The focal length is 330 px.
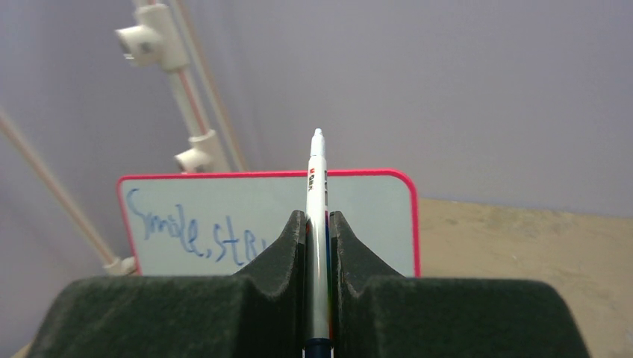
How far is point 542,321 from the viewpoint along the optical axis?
0.033 m

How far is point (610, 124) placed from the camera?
0.514m

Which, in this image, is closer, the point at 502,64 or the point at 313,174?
the point at 313,174

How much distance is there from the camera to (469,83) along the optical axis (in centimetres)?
58.4

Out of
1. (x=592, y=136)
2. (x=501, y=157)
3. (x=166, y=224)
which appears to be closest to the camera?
(x=166, y=224)

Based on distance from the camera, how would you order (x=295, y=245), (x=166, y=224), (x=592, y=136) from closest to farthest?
(x=295, y=245), (x=166, y=224), (x=592, y=136)

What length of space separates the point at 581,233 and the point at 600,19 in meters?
0.341

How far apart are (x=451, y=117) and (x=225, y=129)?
0.544m

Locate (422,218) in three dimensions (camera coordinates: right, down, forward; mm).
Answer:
(209, 73, 684)

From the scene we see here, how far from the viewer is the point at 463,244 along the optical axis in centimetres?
59.6

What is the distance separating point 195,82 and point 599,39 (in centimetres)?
88.6

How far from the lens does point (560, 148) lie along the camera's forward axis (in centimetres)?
56.6

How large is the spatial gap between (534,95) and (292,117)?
1.701 ft

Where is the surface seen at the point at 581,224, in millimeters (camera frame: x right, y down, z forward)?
(463, 72, 573)

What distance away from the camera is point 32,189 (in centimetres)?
64.2

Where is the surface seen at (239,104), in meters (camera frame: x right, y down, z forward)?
(-0.227, -0.218, 0.884)

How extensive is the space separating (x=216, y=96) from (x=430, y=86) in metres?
0.496

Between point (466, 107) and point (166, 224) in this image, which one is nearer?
point (166, 224)

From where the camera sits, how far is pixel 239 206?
0.348 meters

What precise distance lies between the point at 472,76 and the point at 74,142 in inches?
32.55

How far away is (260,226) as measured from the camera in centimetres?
34.5

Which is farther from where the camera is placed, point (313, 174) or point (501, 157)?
point (501, 157)

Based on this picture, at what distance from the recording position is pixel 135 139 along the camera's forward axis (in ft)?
2.671
